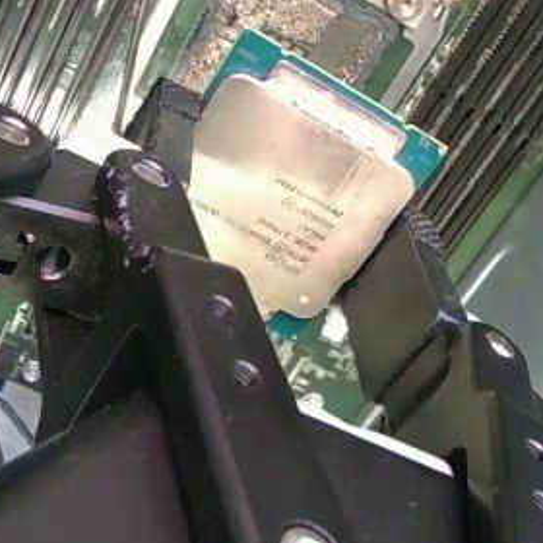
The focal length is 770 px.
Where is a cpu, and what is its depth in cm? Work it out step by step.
Position in the image: (297, 198)
Endpoints: (194, 130), (375, 246)
Apparent span = √((375 - 194)² + (246 - 130)²) = 215 px
True span ≈ 4.3 cm
Distance = focal length × true span / apparent span = 770 × 4.3 / 215 = 15.4 cm
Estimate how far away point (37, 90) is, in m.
0.228
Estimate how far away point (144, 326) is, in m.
0.088
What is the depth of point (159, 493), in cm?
7.1
